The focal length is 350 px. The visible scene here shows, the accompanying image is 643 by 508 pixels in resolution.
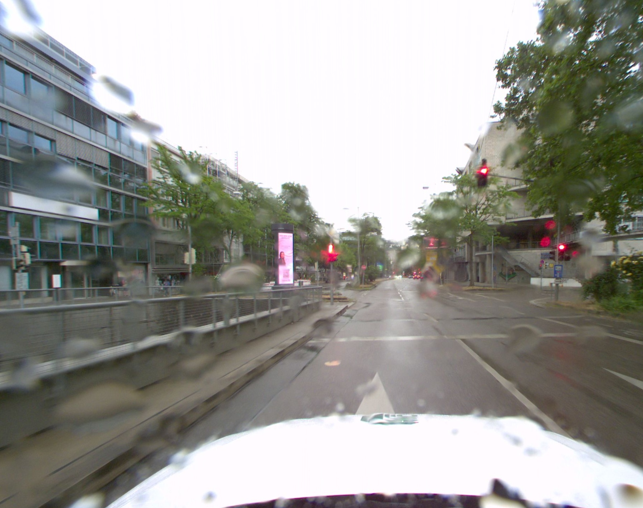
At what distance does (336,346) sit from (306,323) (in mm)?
3396

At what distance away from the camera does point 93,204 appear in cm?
3205

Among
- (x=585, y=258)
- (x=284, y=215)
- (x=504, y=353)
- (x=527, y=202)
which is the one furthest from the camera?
(x=284, y=215)

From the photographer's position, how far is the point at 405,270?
46535mm

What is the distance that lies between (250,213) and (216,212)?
336 inches

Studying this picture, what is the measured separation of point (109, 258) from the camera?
33160mm

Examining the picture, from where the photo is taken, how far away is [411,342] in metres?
7.91

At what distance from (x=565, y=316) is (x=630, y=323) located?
2417 mm

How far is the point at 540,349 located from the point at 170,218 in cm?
3529

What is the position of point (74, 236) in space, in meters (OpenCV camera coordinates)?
(-18.11, -1.11, 30.31)

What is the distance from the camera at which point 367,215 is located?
52.9 meters

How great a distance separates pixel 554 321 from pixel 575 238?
30.8 meters

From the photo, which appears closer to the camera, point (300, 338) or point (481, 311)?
point (300, 338)

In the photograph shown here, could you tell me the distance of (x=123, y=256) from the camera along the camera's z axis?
34.8 metres

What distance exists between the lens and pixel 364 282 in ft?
177

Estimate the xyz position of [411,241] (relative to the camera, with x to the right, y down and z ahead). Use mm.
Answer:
(14439, -2039, 53021)

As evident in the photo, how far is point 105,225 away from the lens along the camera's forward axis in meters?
32.8

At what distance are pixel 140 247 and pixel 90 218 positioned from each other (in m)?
6.30

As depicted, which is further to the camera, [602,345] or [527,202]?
[527,202]

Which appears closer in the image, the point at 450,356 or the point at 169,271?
the point at 450,356

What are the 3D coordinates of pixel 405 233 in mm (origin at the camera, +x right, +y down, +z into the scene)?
(11812, -2820, 46740)

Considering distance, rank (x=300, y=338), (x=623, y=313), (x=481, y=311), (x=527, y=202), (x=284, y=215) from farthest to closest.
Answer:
(x=284, y=215) > (x=527, y=202) > (x=481, y=311) > (x=623, y=313) > (x=300, y=338)

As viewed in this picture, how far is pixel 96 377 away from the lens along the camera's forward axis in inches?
168
